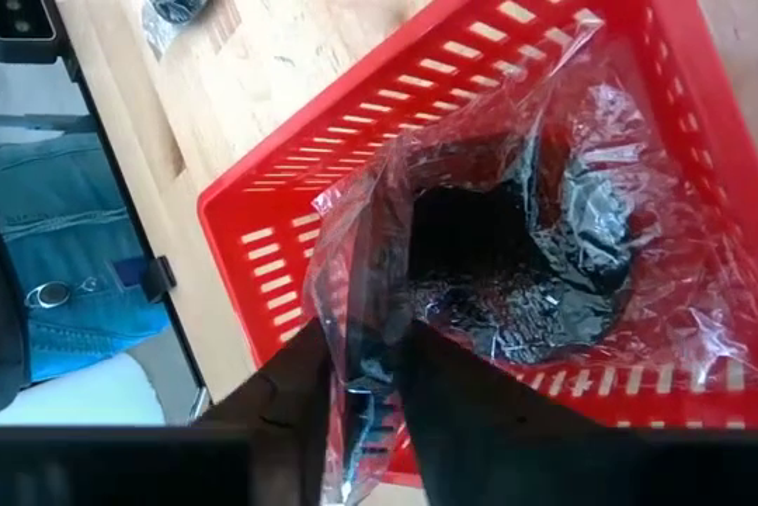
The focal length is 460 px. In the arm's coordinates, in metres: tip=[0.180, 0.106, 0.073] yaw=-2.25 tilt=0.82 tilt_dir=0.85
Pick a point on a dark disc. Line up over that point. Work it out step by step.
Dark disc: at (497, 260)
Where the gripper would land: (461, 287)
Offset right in the picture ≈ 0.009 m
Offset up in the picture ≈ 0.010 m
Picture right, in the arm's axes = (cos(yaw), sin(yaw)) = (cos(-2.25), sin(-2.25)) = (-0.628, -0.778)
Picture up, in the arm's axes = (-sin(yaw), cos(yaw)) = (0.778, -0.628)
Move = offset right × picture right + offset up × picture up = 0.009 × (-0.628, -0.778) + 0.010 × (0.778, -0.628) = (0.002, -0.013) m
Target = tip + move = (0.180, 0.106) + (0.002, -0.013) = (0.182, 0.093) m
Distance to move = √(0.002² + (-0.013)²) = 0.013 m
Lined up before the move (within 0.02 m)? 0.013 < 0.02, so yes
